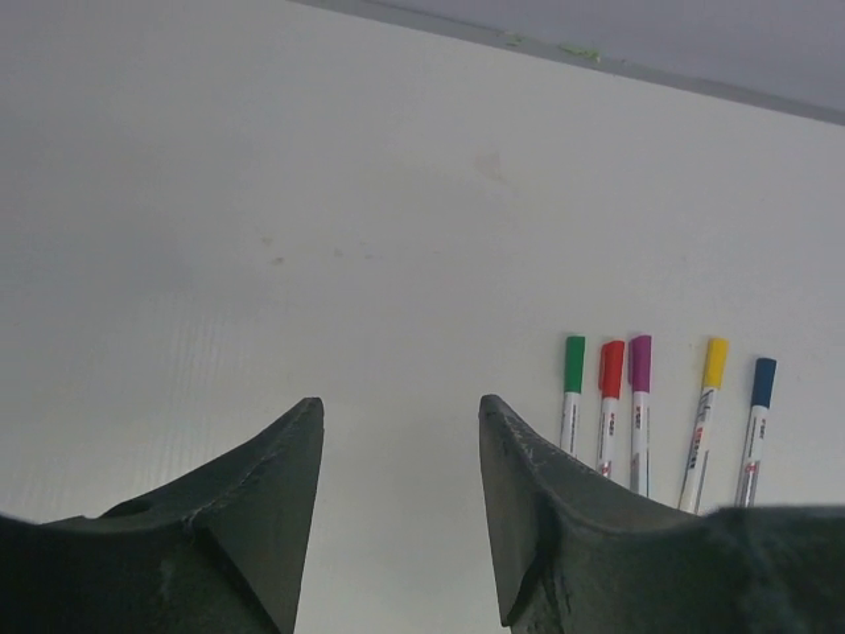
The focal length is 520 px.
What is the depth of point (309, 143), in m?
0.36
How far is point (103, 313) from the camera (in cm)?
29.2
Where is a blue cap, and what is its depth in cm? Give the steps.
Pixel: (763, 370)
Opposite edges: (761, 404), (766, 358)
Apparent span = √((766 − 761)² + (404 − 358)²) = 46 px
Physical span ≈ 3.5 cm
Distance = focal length × physical span ÷ apparent span = 520 × 3.5 ÷ 46 = 39.6 cm
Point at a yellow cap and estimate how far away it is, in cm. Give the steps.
Pixel: (717, 349)
Opposite edges: (712, 386), (719, 339)
Apparent span = √((719 − 712)² + (386 − 339)²) = 48 px
Physical span ≈ 3.6 cm
Distance = focal length × physical span ÷ apparent span = 520 × 3.6 ÷ 48 = 39.0 cm
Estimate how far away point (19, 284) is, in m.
0.29
